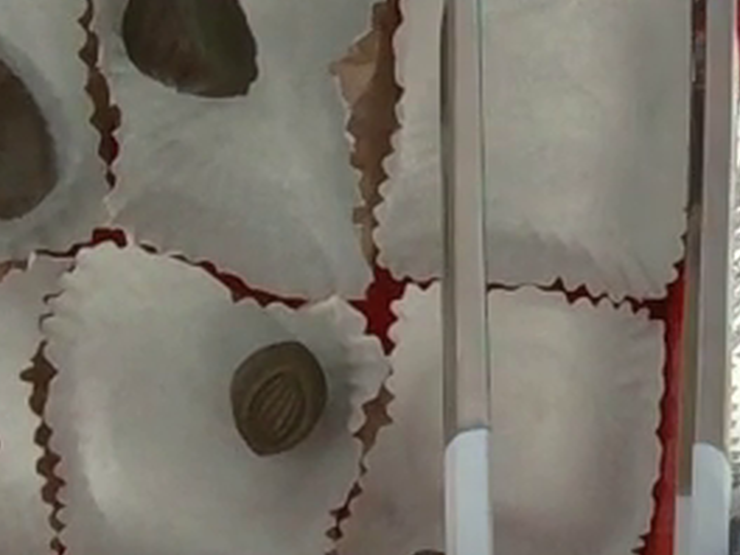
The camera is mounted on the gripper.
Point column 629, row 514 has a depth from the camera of 280mm.
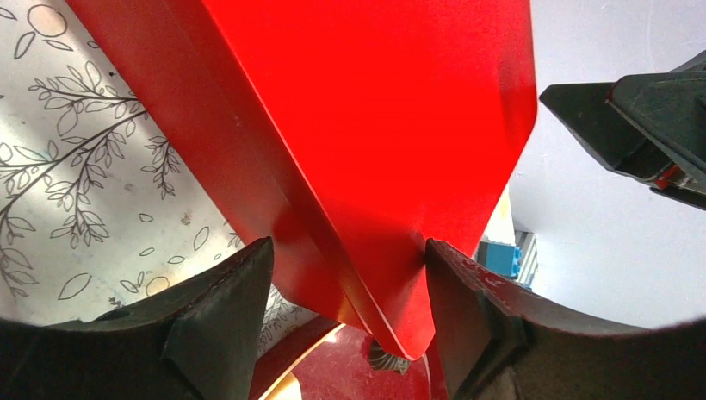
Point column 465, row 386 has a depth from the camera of 99mm.
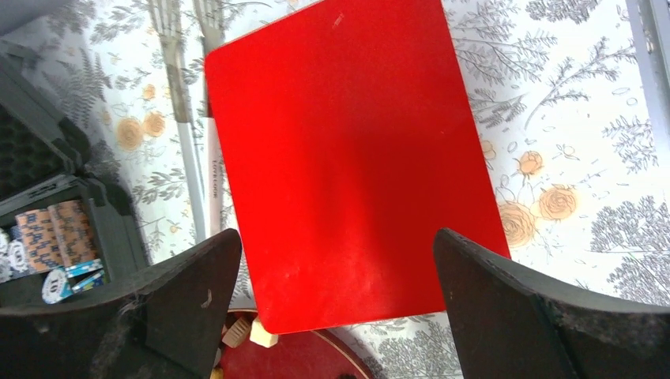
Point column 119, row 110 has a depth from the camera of 410mm.
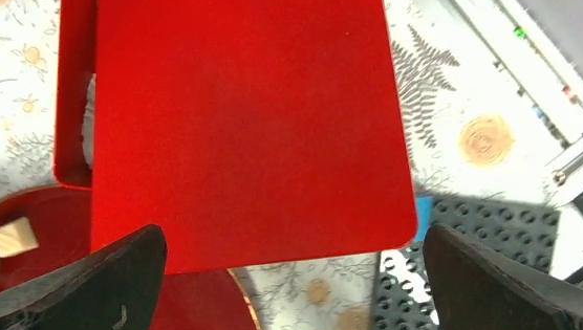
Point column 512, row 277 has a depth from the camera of 95mm.
